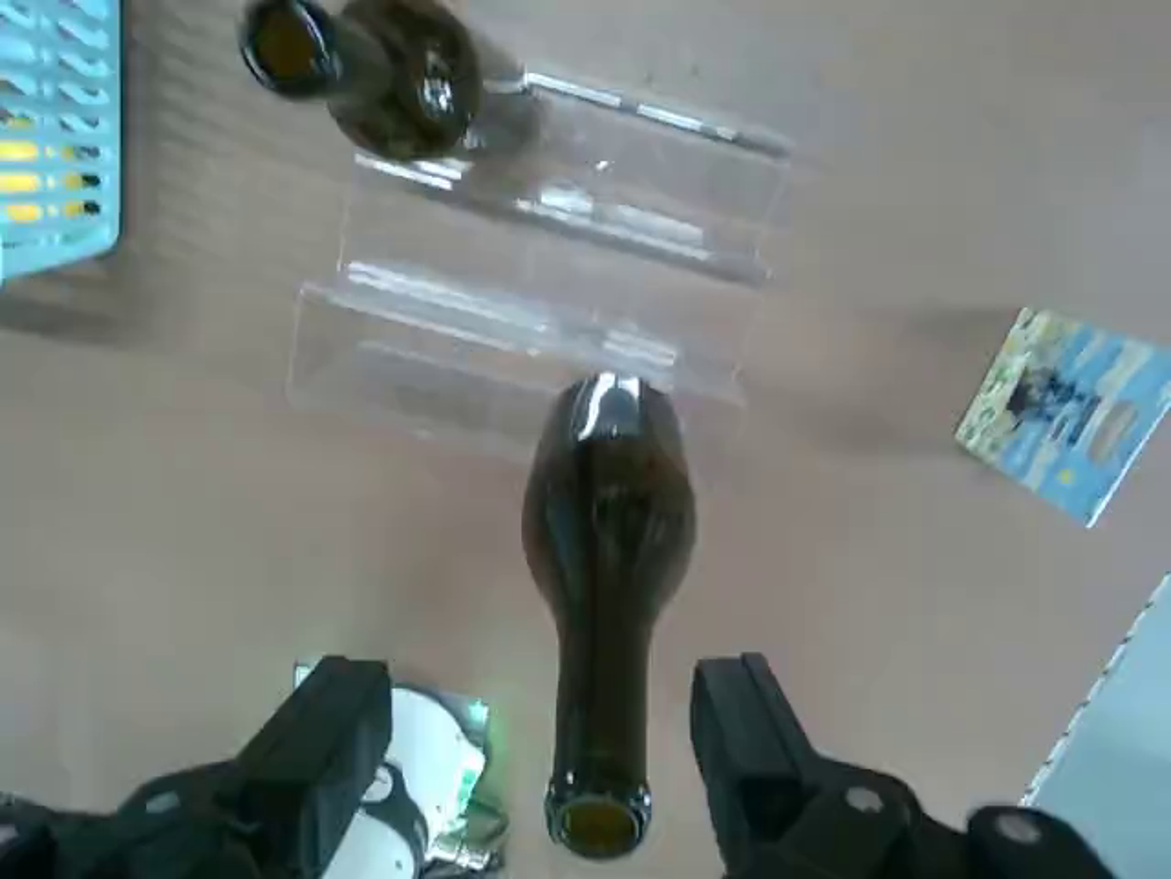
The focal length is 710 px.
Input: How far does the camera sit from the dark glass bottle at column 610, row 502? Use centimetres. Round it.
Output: 31 centimeters
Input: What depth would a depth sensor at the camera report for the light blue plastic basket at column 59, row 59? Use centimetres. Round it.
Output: 46 centimeters
